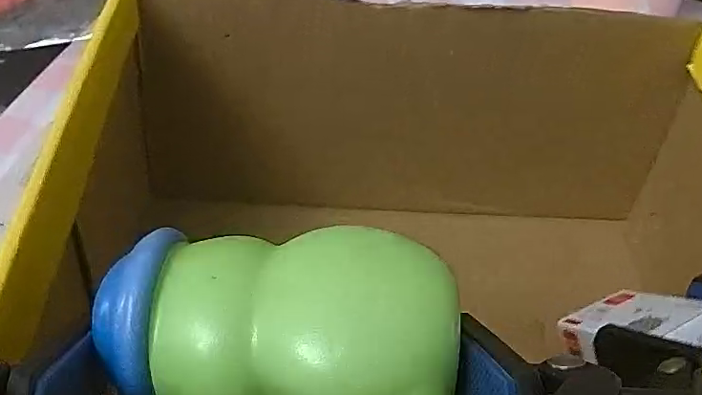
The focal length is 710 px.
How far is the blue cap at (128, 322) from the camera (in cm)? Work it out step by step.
Real size ≈ 3.0 cm
Opposite edges: (116, 391), (145, 236)
Size in the image = √((145 − 116)² + (391 − 236)²) = 158 px
Depth = focal length × real size ÷ size in the image = 710 × 3.0 ÷ 158 = 13.5 cm
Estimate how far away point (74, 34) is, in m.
0.40
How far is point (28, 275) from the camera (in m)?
0.16
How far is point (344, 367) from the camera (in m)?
0.11
